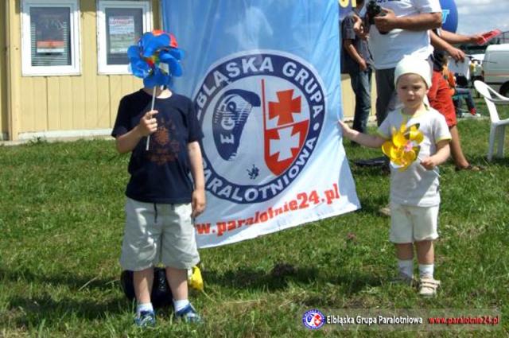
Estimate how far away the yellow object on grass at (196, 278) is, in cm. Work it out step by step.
Edge pixels: (196, 265), (196, 290)
Physical span ≈ 13.5 cm
Apparent span = 290 − 265 = 25 px
Focal length ≈ 770 px
Depth = focal length × physical span / apparent span = 770 × 13.5 / 25 = 415.8 cm
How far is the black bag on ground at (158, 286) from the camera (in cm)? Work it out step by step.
Edge pixels: (122, 287), (169, 287)
Physical span ≈ 25.6 cm
Apparent span = 169 − 122 = 47 px
Depth = focal length × physical span / apparent span = 770 × 25.6 / 47 = 419.4 cm
